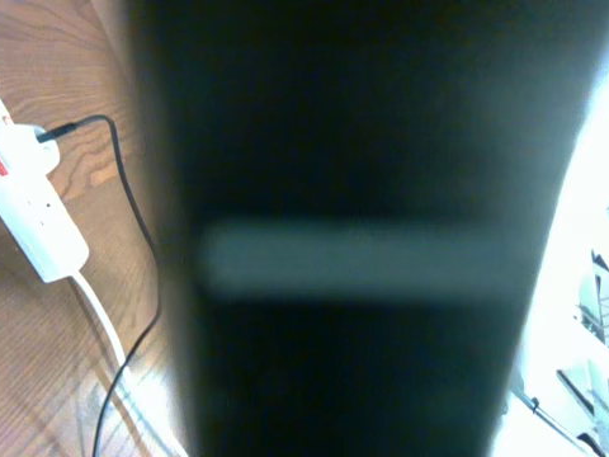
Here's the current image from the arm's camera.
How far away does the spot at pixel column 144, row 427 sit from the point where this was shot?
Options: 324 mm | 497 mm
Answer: 497 mm
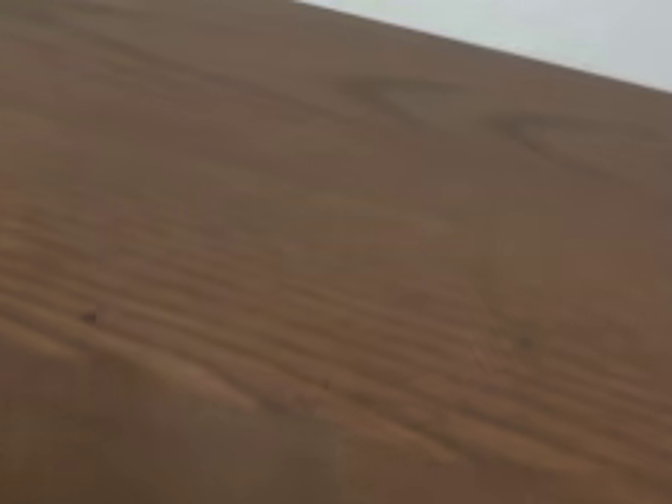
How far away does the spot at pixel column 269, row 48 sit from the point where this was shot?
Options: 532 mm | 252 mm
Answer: 532 mm
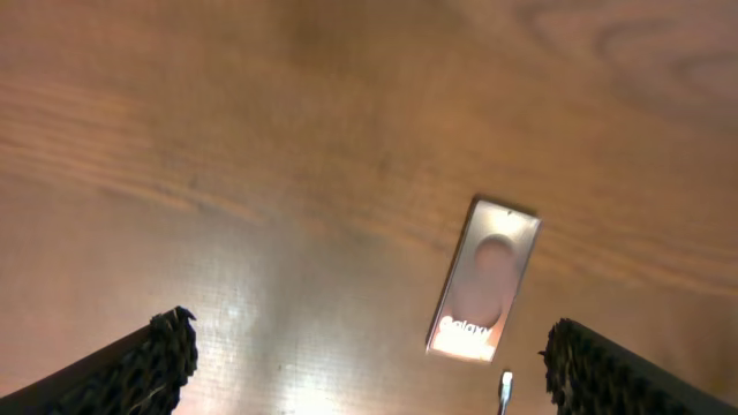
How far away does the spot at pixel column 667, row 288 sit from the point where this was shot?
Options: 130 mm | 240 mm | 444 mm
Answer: 444 mm
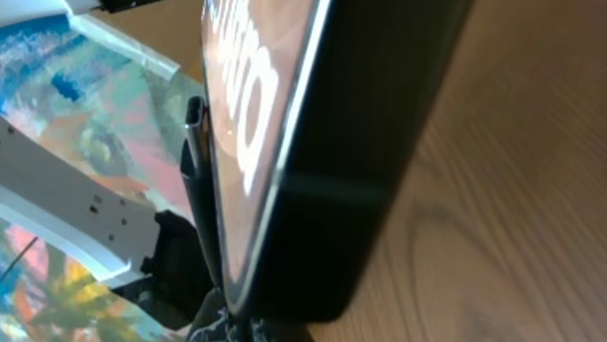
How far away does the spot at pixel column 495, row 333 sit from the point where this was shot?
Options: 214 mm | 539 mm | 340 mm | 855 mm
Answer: 340 mm
